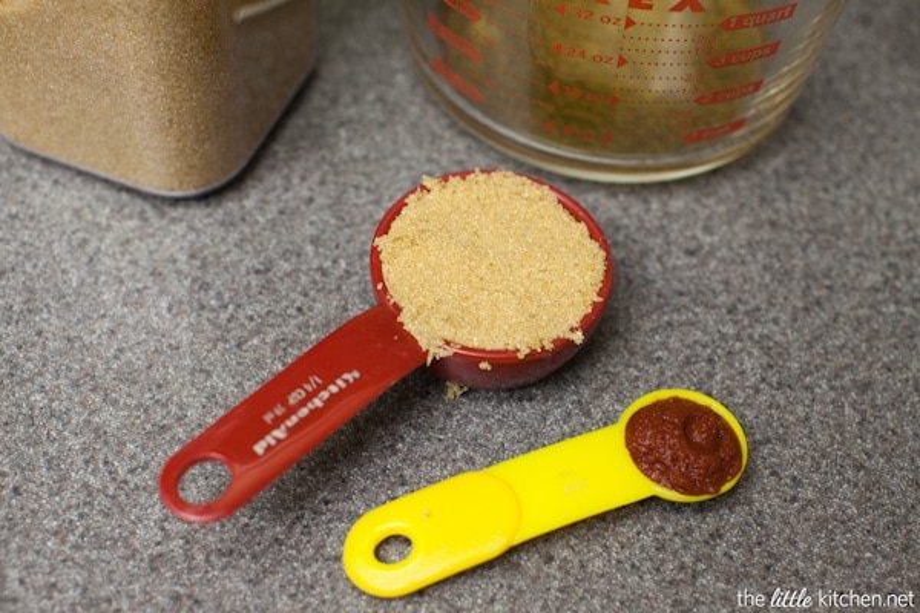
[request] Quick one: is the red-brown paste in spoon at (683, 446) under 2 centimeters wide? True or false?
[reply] false
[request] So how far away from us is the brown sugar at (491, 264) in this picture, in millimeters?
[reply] 417 millimeters
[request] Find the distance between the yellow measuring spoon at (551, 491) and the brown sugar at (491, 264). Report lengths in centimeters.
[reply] 6.3 centimeters
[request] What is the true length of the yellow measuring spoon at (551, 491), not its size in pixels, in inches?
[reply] 4.1 inches
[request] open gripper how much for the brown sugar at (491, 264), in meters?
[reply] 0.059 meters
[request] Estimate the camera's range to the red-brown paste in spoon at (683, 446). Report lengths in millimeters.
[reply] 403 millimeters
